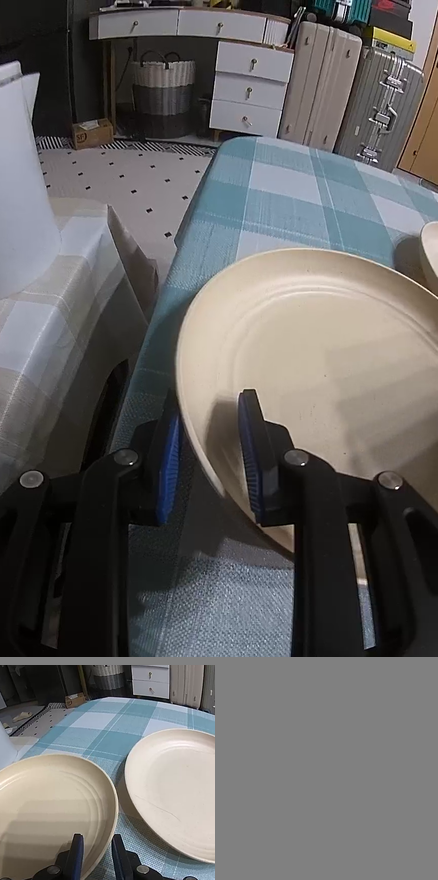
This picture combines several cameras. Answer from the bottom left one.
The depth of pixel (x=163, y=688) minus the depth of pixel (x=128, y=700) comes out to 40.6in.
Between the bench at (x=115, y=723) and pixel (x=189, y=860), the distance is 11.3in.
The depth of pixel (x=121, y=786) minus the depth of pixel (x=2, y=843) comes out to 2.8in.
The distance between the lens and pixel (x=166, y=801) is 7.2in.
